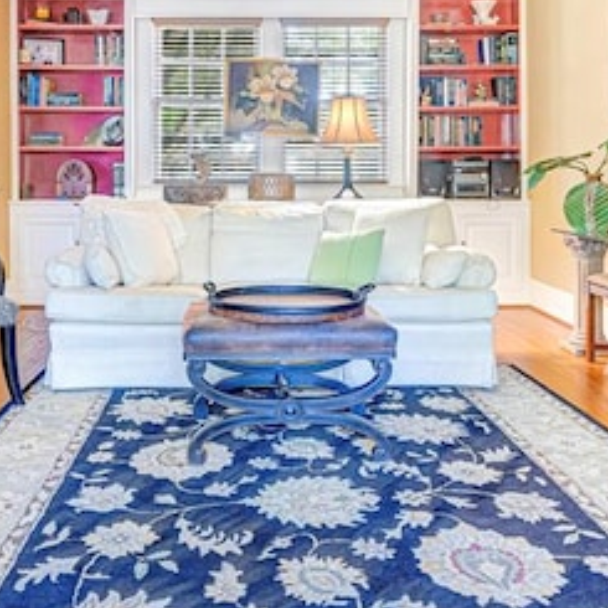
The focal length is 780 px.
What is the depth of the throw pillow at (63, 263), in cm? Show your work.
Edges: (43, 271), (86, 271)
Real size ~ 19.8 cm
Size in the image = 86 - 43 = 43 px
Distance from the camera = focal length * real size / size in the image = 780 * 19.8 / 43 = 359.2 cm
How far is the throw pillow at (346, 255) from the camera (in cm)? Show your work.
Edges: (312, 258), (382, 258)
Real size ~ 32.6 cm
Size in the image = 382 - 312 = 70 px
Distance from the camera = focal length * real size / size in the image = 780 * 32.6 / 70 = 363.3 cm
